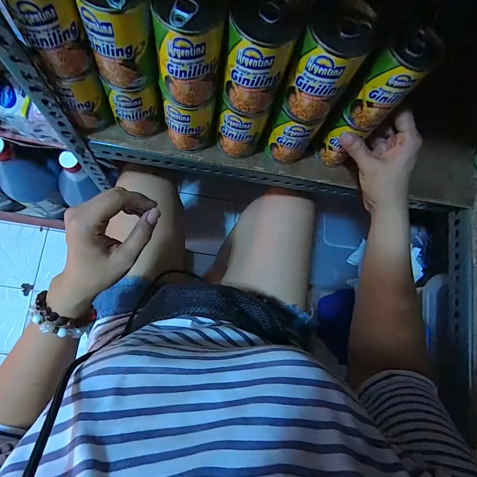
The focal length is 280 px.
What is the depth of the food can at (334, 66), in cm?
29.1
